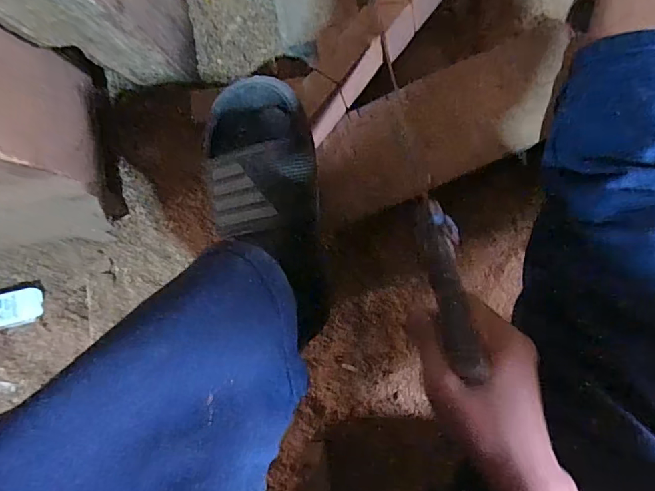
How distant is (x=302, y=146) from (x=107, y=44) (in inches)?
8.73

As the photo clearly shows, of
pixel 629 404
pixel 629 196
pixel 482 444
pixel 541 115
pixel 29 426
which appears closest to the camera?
pixel 29 426

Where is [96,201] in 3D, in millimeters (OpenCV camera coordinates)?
(-264, -50, 543)

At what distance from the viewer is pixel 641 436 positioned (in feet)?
1.070

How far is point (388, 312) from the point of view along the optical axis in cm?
57.5

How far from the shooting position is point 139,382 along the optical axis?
0.198 metres

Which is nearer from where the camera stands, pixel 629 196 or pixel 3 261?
pixel 629 196

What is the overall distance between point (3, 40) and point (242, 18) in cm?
25.3

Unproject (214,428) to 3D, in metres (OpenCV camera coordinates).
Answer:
(-0.056, 0.092, 0.235)

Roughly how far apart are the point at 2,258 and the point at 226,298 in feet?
1.684

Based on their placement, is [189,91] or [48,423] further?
[189,91]

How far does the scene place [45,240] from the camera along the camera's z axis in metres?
0.599

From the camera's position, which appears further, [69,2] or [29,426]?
[69,2]

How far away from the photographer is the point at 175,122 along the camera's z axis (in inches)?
23.75

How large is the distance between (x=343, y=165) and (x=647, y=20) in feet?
1.001

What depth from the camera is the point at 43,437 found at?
0.159 m

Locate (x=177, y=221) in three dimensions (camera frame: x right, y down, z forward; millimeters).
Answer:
(-194, -30, 612)

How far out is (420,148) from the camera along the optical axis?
1.725ft

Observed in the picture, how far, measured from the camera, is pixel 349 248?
560mm

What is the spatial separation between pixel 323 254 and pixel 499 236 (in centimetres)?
21.0

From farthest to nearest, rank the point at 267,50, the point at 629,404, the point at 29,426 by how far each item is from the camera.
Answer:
the point at 267,50 → the point at 629,404 → the point at 29,426

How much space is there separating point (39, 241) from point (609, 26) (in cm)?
67.6

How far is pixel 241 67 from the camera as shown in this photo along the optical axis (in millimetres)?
576
